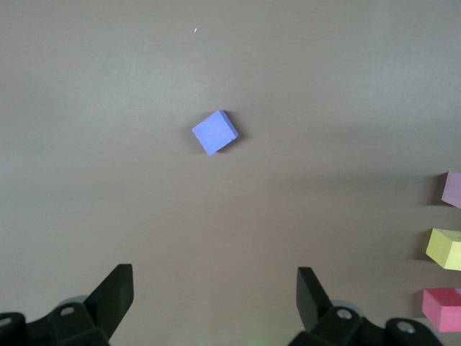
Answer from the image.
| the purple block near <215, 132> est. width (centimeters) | 6 |
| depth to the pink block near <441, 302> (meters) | 0.56 |
